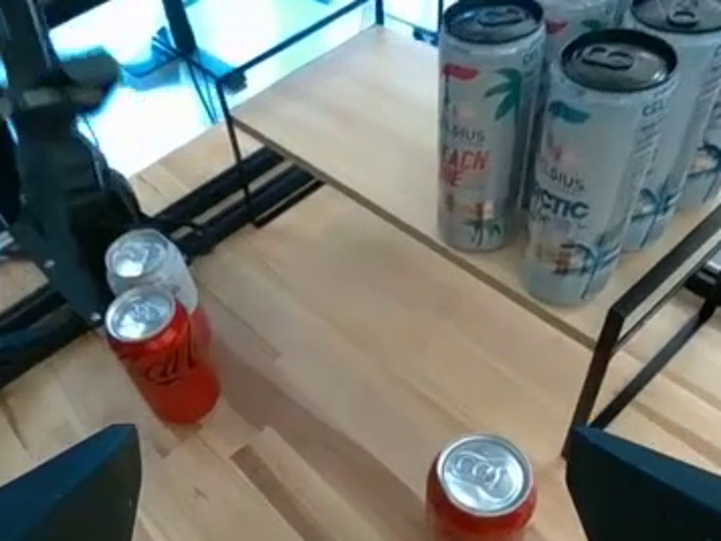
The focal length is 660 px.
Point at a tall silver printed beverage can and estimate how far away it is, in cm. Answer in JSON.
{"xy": [616, 65], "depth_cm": 31.0}
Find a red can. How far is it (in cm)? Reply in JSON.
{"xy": [479, 479], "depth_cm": 37.9}
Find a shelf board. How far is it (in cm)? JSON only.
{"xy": [344, 116], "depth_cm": 58.1}
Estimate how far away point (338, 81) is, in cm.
61.6
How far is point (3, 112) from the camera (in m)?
0.350
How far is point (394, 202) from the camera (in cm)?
50.3
